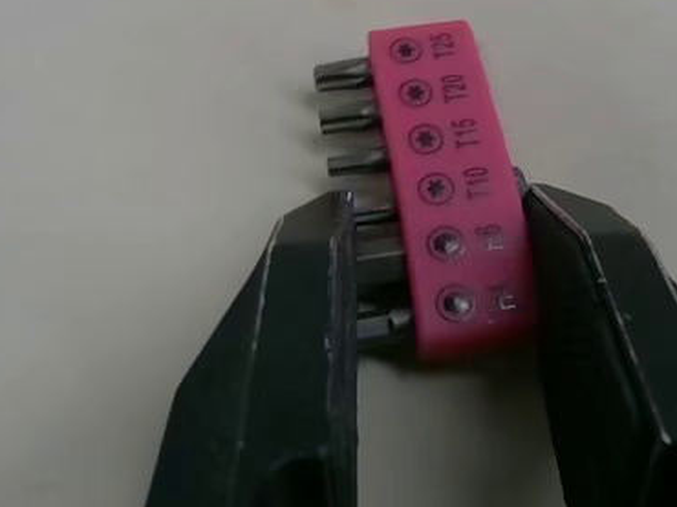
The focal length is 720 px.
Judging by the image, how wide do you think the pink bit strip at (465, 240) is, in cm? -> 1.5 cm
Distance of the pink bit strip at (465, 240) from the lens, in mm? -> 89 mm
